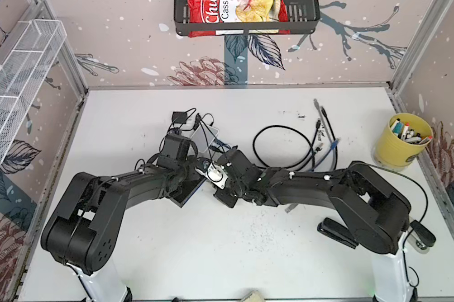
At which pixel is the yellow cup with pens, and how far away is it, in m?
(405, 136), 0.940 m
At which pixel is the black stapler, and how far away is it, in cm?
(333, 229), 85.6 cm
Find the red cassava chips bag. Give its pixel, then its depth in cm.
(221, 2), 91.3 cm
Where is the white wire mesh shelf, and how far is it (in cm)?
(2, 106), 77.1 cm
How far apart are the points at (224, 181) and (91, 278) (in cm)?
40.5
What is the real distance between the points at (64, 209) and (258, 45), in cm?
87.1
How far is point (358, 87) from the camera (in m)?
1.27
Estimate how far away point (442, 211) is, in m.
0.94
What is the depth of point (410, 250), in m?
0.86
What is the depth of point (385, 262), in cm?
56.5
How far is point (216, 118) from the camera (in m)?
1.14
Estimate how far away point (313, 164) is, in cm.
102.4
